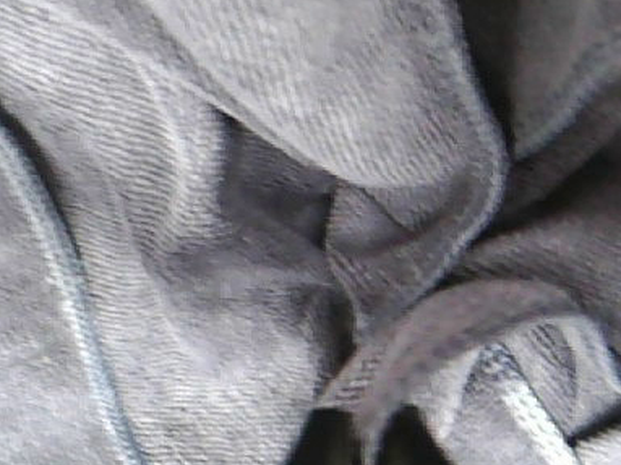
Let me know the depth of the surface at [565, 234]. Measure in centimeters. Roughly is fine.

~14 cm.

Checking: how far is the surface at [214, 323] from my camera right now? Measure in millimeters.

~171 mm.

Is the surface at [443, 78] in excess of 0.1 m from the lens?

Yes.

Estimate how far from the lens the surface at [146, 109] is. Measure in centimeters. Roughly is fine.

~15 cm.

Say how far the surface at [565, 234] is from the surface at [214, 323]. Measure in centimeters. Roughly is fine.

~7 cm.

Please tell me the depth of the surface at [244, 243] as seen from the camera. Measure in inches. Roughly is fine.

~6 in.

